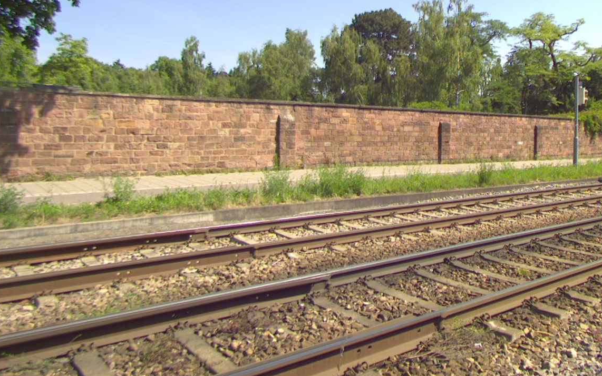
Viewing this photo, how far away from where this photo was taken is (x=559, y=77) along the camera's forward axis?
153 feet

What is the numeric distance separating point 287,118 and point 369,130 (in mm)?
3363

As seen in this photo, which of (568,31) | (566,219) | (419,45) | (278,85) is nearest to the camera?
(566,219)

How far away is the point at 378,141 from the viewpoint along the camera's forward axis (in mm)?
18384

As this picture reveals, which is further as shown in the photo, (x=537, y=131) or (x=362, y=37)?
(x=362, y=37)

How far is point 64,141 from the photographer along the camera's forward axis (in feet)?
42.7

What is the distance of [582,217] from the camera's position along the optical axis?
29.6ft

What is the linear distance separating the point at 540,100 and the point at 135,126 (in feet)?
161

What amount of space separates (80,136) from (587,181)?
14.2 meters

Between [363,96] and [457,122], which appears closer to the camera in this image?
[457,122]

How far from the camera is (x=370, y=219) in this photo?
30.7 ft

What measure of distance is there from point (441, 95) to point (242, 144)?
32.8 meters

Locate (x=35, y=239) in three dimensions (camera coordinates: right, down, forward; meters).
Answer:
(-3.37, 0.61, 7.31)

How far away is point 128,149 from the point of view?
45.4 ft

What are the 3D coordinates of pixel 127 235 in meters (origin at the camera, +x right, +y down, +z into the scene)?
(-2.39, 0.61, 7.77)

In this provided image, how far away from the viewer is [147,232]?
24.2 feet

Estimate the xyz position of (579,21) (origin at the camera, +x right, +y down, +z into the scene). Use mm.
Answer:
(28038, -16074, 48762)

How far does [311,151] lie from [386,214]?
24.0 ft

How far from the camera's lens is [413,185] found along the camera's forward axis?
11.5 meters

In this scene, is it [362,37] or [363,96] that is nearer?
[363,96]

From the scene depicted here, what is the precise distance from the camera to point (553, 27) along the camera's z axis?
157ft

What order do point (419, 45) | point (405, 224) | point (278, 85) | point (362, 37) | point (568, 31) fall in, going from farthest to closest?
point (278, 85), point (362, 37), point (568, 31), point (419, 45), point (405, 224)

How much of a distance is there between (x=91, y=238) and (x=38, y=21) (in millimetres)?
12259
